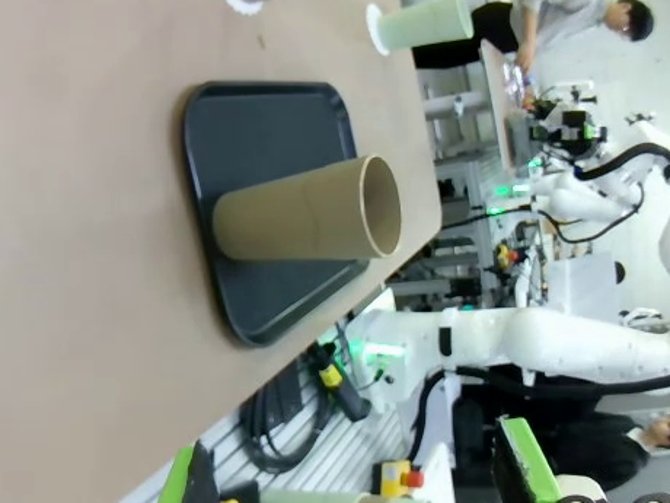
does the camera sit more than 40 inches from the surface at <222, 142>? No.
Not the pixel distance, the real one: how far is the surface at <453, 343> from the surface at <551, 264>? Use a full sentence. The distance from the surface at <453, 343> to the surface at <551, 264> is 66.0 inches.
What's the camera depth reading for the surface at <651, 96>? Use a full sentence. In camera coordinates, the surface at <651, 96> has a depth of 160.6 inches.
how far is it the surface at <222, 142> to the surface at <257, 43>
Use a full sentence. The distance from the surface at <222, 142> to the surface at <257, 43> is 5.9 inches.
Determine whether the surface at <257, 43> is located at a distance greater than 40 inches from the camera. No.
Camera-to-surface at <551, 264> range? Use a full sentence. In camera coordinates, the surface at <551, 264> has a depth of 94.9 inches.
